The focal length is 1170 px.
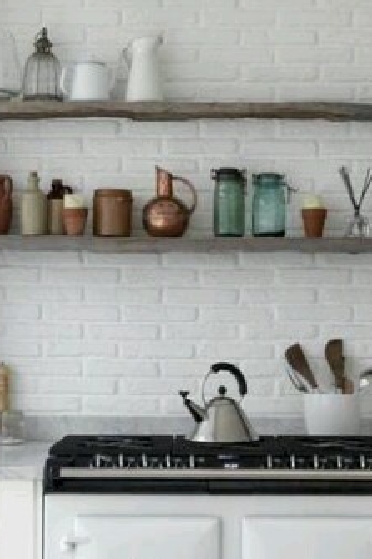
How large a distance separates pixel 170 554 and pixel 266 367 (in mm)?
980

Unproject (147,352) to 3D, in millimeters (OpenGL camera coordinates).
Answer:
(-130, -250, -3987)

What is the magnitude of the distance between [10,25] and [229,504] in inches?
73.5

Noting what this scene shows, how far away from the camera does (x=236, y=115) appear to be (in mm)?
3864

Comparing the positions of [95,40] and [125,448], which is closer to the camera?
[125,448]

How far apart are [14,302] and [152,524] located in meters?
1.15

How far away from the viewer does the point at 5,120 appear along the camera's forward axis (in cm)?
403

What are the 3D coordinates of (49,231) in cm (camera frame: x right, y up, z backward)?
(-45, 16, -393)

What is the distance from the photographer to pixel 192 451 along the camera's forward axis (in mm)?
3300

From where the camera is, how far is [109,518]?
3.18m

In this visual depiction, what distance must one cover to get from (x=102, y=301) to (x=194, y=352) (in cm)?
36

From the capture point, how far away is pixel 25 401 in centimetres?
400

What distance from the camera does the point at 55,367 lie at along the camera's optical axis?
158 inches

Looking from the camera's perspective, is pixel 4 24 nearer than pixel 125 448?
No

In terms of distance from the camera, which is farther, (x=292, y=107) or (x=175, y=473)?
(x=292, y=107)

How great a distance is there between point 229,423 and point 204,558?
0.45 m

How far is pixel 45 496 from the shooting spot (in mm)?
3203

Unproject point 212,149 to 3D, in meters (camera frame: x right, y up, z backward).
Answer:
(0.09, 0.44, -4.01)

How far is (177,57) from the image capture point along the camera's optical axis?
4.03 metres

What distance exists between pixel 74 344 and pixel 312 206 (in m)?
0.93

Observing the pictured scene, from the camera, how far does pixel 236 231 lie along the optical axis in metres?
3.84
